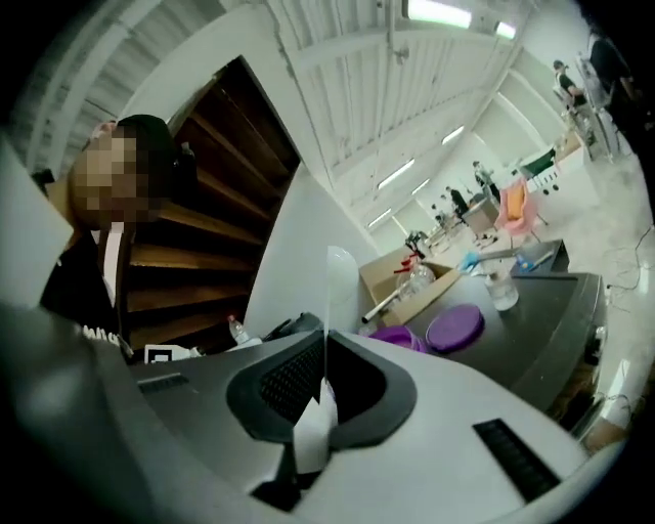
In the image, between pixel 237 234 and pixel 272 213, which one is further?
pixel 272 213

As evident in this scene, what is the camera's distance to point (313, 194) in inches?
64.20

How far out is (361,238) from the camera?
5.122 feet

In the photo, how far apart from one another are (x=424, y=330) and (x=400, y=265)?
101.3cm

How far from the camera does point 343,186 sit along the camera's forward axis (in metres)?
2.775

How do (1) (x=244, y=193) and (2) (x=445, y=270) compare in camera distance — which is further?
(1) (x=244, y=193)

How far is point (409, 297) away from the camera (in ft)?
2.693

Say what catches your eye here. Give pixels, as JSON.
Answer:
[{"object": "scoop", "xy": [313, 431]}]

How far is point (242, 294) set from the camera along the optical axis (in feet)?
4.714

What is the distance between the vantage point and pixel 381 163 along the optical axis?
277.3 cm

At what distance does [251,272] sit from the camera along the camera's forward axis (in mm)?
1537

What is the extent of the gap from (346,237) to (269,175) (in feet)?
3.288

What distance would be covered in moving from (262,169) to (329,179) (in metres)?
1.032

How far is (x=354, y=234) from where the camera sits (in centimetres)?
157.0

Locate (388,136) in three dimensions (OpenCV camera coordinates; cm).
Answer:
(100.5, -203.6, 214.5)

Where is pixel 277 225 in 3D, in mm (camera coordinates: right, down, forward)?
(-549, -335, 1605)

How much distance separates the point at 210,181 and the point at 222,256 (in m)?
0.632

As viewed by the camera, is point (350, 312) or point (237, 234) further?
point (350, 312)
